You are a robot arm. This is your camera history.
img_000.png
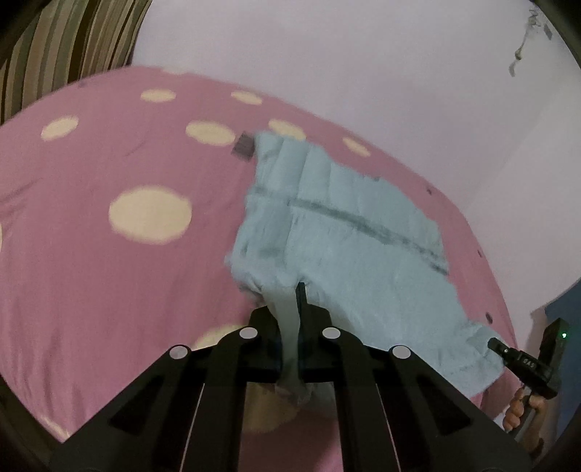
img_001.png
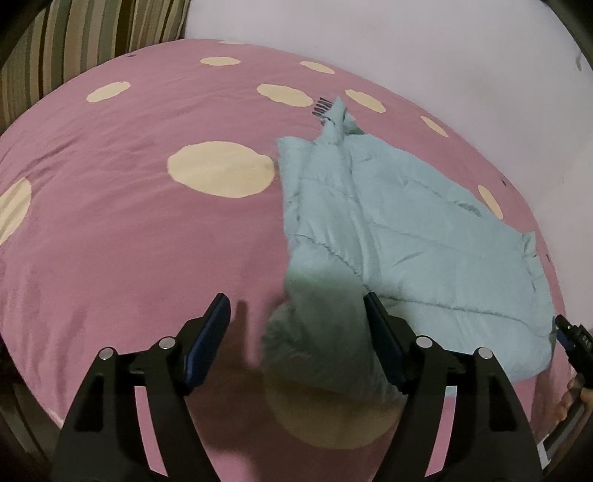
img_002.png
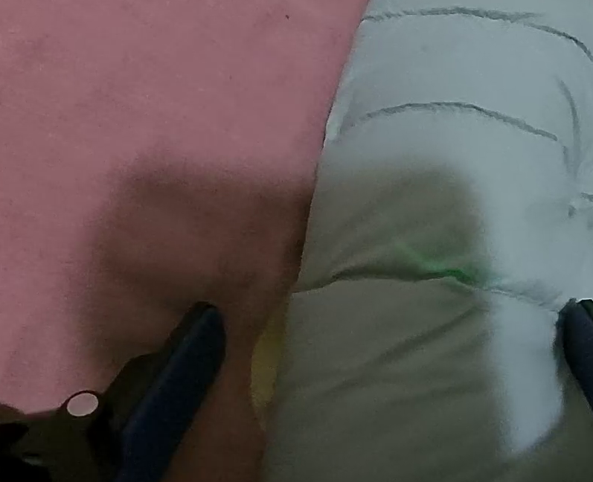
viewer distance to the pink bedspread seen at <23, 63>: 0.109 m.
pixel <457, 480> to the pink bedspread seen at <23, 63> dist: 0.154 m.
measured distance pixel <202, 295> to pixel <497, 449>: 0.084 m.
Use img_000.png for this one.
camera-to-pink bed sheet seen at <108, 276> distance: 0.159 m.
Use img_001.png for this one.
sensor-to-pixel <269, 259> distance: 0.165 m.
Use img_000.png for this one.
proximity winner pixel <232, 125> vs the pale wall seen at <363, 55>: Pixel <232, 125>.
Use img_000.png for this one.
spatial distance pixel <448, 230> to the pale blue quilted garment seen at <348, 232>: 0.558 m.
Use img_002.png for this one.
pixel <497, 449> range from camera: 0.092 m.
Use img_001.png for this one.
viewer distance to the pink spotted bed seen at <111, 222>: 0.143 m.
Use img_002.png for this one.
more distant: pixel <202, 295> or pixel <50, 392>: Pixel <202, 295>.
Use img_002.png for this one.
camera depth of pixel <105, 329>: 0.108 m.
